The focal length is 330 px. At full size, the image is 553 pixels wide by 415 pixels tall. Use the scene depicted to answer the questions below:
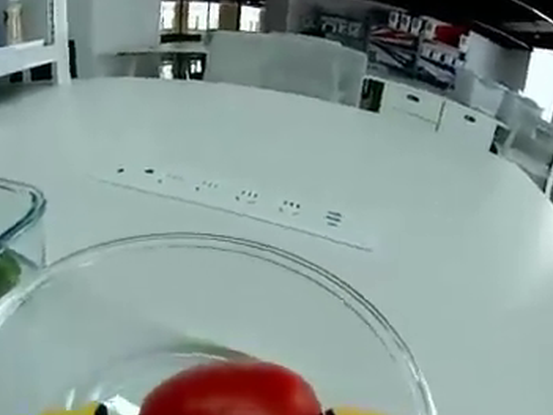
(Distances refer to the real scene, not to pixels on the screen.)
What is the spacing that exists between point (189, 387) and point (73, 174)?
0.332 meters

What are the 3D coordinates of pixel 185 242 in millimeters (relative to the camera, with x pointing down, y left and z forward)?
(27, 71, 251)

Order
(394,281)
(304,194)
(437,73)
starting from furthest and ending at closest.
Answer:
1. (437,73)
2. (304,194)
3. (394,281)

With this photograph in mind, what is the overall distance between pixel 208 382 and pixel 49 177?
344mm

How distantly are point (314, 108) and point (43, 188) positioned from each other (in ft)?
1.945

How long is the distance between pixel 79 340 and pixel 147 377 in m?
0.050

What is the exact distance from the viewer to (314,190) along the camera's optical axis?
365 millimetres

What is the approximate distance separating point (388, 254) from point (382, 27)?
6.135 m

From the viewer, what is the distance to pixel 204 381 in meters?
0.088

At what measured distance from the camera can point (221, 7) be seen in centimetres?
485.5

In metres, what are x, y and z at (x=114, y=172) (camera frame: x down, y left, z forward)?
(-0.043, 0.179, 0.339)

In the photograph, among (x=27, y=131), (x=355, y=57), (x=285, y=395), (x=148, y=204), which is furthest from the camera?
(x=355, y=57)

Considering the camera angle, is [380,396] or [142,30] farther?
[142,30]

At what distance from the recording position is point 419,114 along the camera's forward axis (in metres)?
1.959

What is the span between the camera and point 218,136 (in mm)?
473

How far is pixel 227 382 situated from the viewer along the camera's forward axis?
8.7cm

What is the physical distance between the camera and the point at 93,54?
2095 mm

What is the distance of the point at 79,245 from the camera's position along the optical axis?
0.226m

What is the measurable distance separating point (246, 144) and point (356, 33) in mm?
5833

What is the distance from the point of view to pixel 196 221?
10.96 inches

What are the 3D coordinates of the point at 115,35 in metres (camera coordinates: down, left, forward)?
(-1.502, 1.245, 2.285)

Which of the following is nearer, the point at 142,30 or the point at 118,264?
the point at 118,264

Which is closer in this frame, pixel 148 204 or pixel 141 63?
pixel 148 204
